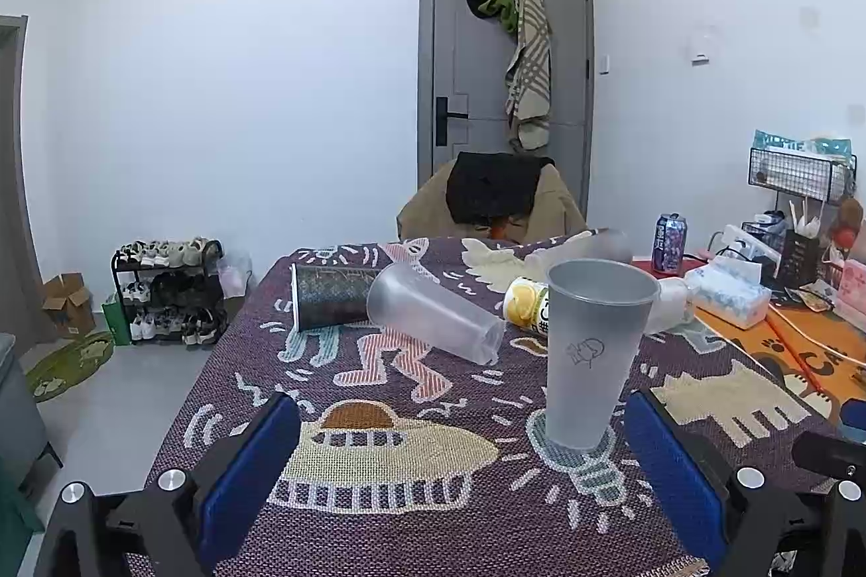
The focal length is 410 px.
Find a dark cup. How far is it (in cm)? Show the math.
Position in the image: (331, 297)
Edges: (334, 325), (337, 266)
Size in pixels = sqrt((337 - 334)^2 + (325 - 266)^2) = 59 px
True size: about 7.5 cm
Distance from the camera = focal length * true size / size in pixels = 410 * 7.5 / 59 = 52.1 cm
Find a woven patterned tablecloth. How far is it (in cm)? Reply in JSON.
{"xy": [394, 532], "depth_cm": 24.0}
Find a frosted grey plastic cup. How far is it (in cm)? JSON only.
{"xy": [590, 350], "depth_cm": 26.7}
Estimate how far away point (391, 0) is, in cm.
157.5
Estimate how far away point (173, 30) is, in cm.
137.7
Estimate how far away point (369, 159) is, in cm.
184.5
